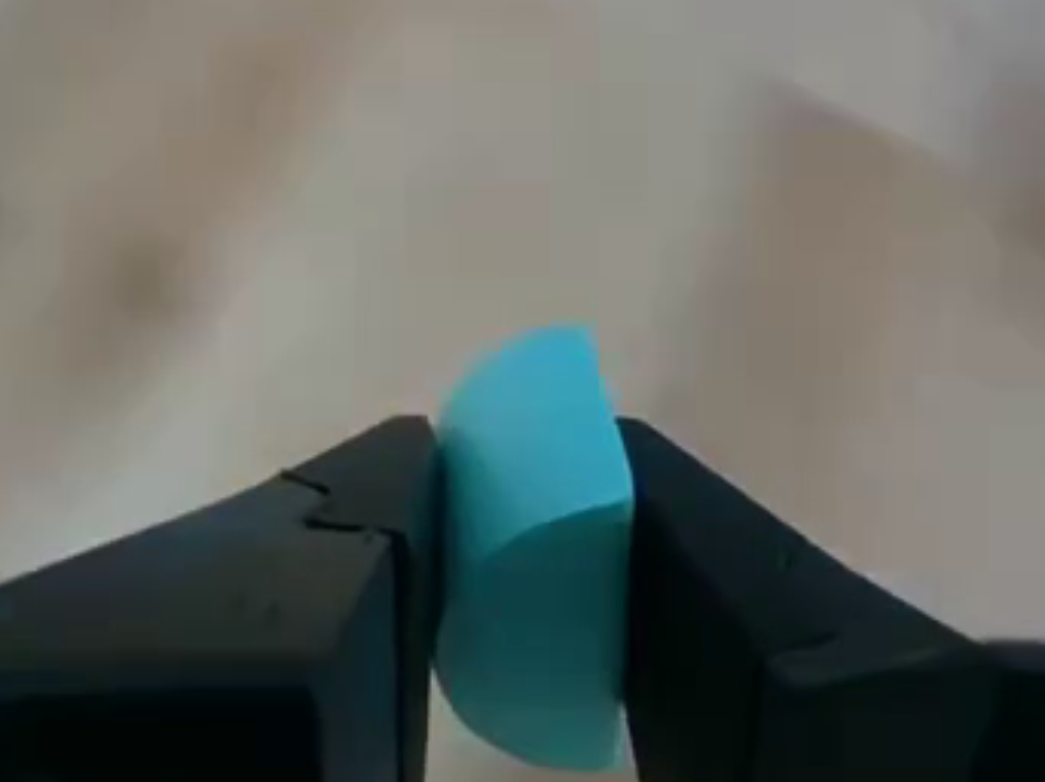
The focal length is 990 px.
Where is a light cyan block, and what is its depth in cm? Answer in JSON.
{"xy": [530, 542], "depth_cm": 8.7}
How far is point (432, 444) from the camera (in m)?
0.101
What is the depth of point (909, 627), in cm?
6.3
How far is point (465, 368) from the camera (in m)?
0.210
